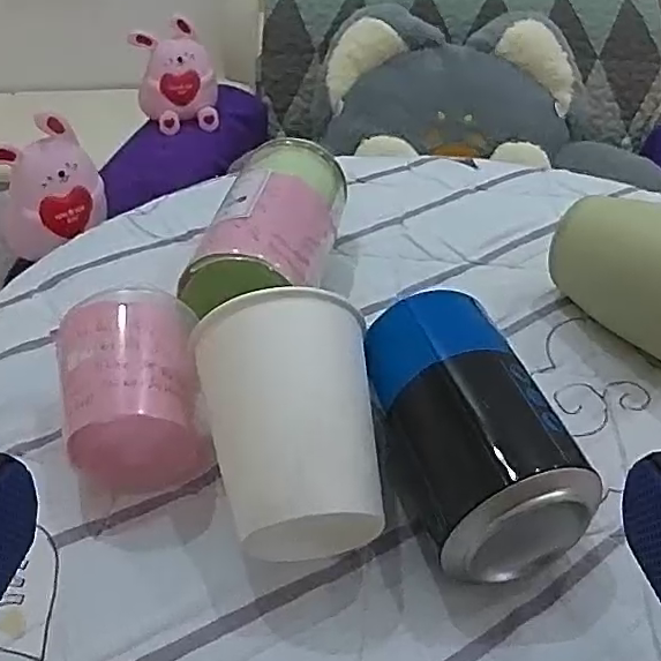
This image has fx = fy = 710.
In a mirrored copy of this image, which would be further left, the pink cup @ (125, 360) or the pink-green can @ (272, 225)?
the pink-green can
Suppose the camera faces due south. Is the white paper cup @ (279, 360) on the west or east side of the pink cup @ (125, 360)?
west
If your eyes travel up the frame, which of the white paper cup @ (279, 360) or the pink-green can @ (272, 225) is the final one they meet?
the pink-green can
